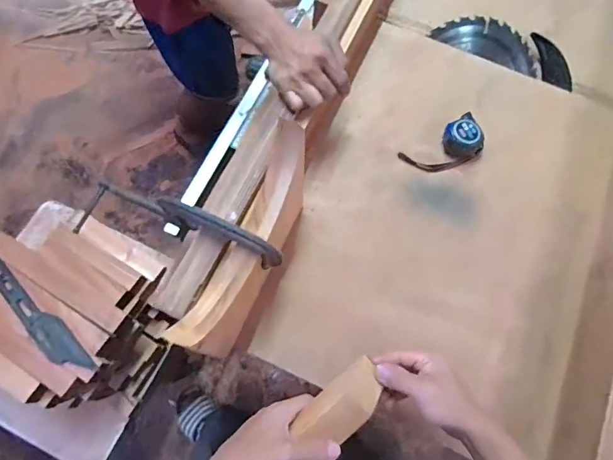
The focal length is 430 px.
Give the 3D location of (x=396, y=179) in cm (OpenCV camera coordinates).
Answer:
(14.6, -8.2, 70.6)

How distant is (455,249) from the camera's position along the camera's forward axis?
0.69 metres

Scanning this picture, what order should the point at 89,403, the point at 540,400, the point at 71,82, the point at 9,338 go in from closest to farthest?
the point at 540,400 → the point at 9,338 → the point at 89,403 → the point at 71,82

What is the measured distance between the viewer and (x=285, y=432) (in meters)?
0.48

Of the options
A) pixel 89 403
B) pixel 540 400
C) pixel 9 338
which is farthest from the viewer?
pixel 89 403

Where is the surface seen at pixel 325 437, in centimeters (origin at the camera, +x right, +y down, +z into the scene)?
(2.0, 22.5, 47.2)

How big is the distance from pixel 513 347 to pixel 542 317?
0.07m

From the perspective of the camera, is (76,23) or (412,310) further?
(76,23)

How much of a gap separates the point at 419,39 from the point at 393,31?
0.05 m

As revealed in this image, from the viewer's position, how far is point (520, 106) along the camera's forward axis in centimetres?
75.1

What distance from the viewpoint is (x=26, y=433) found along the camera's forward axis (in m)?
1.02

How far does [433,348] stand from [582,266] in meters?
0.26

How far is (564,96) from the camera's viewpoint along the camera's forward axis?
76.7 centimetres

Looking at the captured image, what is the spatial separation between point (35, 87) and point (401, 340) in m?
2.01

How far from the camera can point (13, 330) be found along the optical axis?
2.670 feet

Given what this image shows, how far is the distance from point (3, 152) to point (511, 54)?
1.91m

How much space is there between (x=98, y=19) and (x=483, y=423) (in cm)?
228.1

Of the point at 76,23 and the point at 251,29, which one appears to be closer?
the point at 251,29

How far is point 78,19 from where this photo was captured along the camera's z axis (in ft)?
6.73

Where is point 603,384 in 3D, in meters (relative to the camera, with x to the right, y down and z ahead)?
(0.374, 0.194, 0.547)

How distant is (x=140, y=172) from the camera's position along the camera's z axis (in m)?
1.76

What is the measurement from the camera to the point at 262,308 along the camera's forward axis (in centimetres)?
62.5
